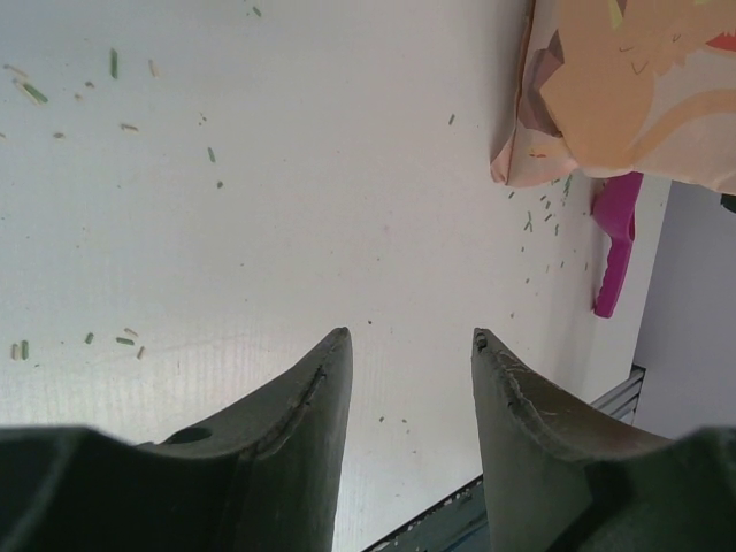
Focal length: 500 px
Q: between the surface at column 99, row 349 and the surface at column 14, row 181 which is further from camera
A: The surface at column 99, row 349
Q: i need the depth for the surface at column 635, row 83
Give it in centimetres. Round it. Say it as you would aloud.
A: Thirty-one centimetres
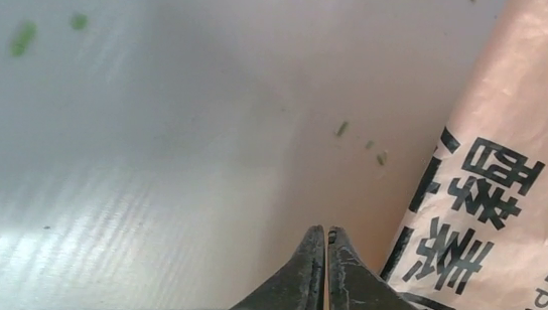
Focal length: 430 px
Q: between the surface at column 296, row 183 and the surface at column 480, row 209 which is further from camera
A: The surface at column 296, row 183
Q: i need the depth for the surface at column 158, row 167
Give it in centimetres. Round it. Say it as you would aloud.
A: Fifteen centimetres
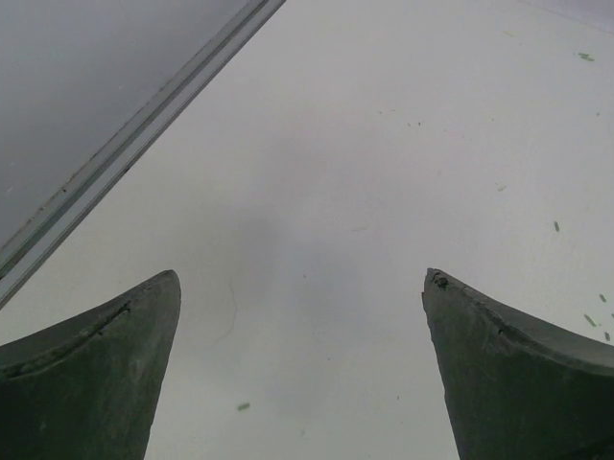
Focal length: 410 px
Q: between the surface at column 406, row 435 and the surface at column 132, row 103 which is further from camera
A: The surface at column 132, row 103
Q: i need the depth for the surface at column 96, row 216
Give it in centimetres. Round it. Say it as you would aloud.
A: Twenty-seven centimetres
